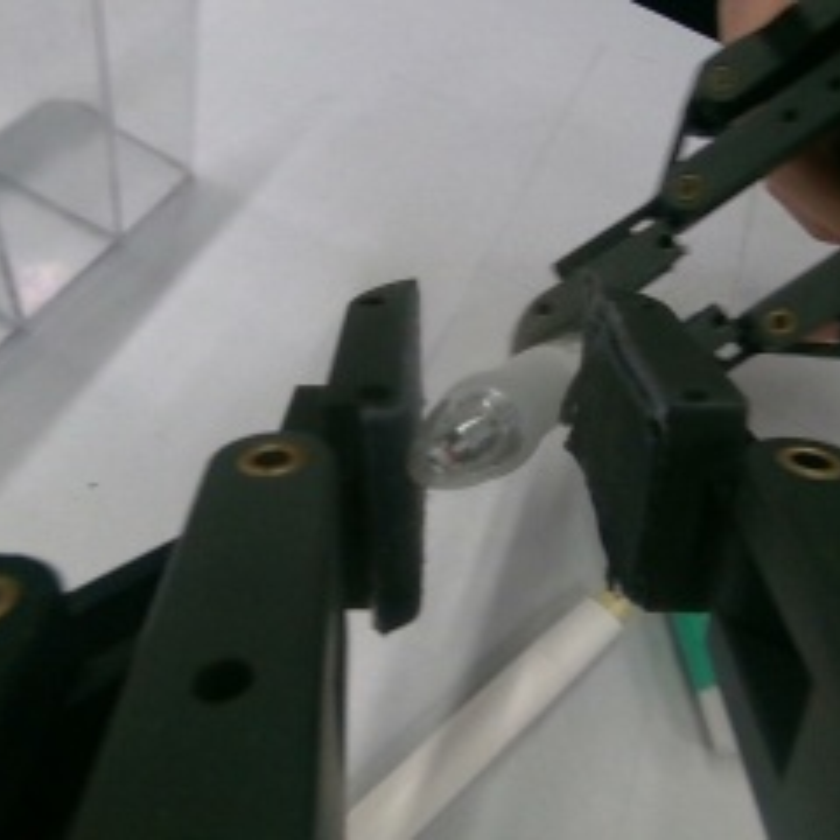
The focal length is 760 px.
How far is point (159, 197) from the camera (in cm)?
24.1
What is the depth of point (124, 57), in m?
0.186
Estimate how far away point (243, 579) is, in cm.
6.4
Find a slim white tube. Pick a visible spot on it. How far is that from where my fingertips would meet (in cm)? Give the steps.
Where the fingertips would meet: pixel (481, 387), depth ≈ 10.8 cm
Slim white tube: pixel (491, 719), depth ≈ 17.4 cm
Ahead = object depth - fingertip depth = 17.4 - 10.8 = 6.6 cm
Right of the fingertips ≈ 0.5 cm
Down from the fingertips ≈ 7.3 cm
Distance = √(ahead² + right² + down²) = √(6.6² + 0.5² + 7.3²) = 9.9 cm
